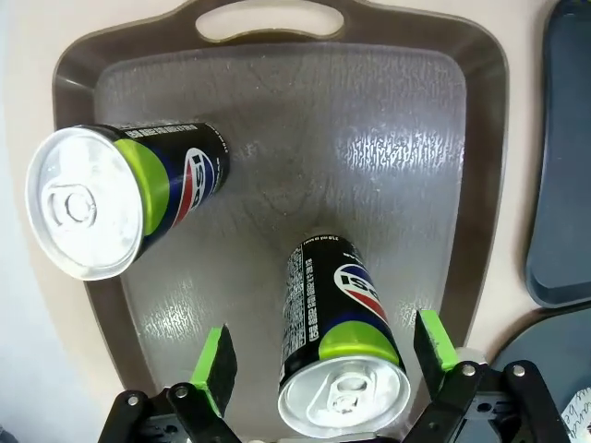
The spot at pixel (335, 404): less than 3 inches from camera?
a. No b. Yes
a

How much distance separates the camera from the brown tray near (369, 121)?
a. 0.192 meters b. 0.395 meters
a

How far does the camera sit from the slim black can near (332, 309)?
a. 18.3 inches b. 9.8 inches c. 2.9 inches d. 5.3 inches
d

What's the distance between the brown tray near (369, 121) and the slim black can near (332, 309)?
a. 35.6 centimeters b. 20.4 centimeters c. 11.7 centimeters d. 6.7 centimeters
c

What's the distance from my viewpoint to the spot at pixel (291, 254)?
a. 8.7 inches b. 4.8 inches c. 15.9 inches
a

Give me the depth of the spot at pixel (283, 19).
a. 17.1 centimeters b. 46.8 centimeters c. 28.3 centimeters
a

